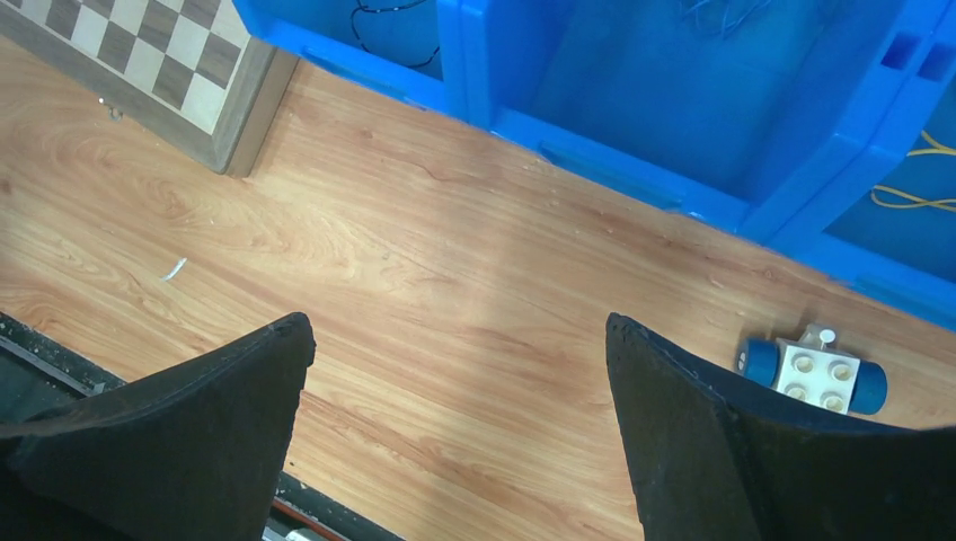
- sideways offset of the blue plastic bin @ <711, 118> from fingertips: 137 millimeters right
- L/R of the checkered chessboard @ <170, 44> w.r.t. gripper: left
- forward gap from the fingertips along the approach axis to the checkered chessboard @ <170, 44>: 260 millimeters
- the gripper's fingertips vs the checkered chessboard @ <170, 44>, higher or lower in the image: lower
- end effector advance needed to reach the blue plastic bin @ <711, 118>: 152 millimeters
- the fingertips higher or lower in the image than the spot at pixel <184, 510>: higher
